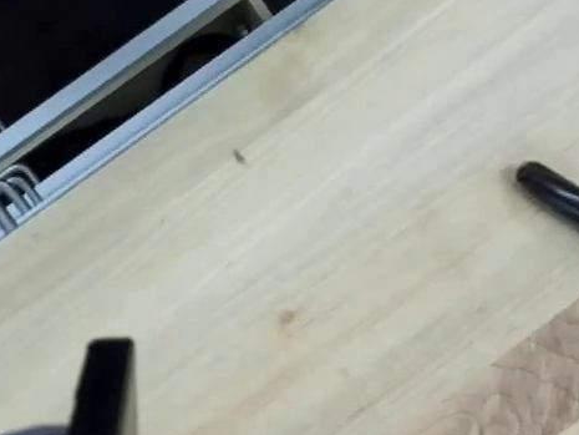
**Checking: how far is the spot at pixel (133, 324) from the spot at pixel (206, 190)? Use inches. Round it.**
approx. 2 inches

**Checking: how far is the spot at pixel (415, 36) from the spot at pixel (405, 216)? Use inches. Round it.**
approx. 3 inches

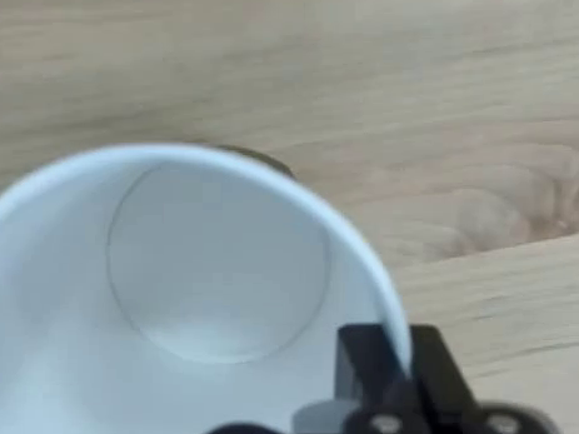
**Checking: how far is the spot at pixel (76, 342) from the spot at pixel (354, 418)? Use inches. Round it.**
approx. 5 inches

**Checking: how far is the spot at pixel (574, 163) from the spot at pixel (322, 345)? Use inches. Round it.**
approx. 4 inches

